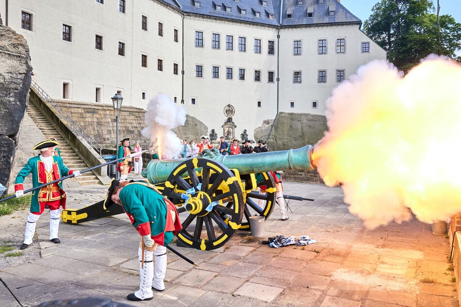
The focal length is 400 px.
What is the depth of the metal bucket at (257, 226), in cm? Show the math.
Edge pixels: (256, 215), (256, 237)
Actual size ≈ 38.5 cm
Size in the image = 237 − 215 = 22 px
Depth = focal length × actual size ÷ size in the image = 400 × 38.5 ÷ 22 = 700.0 cm
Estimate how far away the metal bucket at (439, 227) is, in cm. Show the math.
Edge pixels: (431, 227), (447, 227)
Actual size ≈ 28.9 cm
Size in the image = 447 − 431 = 16 px
Depth = focal length × actual size ÷ size in the image = 400 × 28.9 ÷ 16 = 722.5 cm
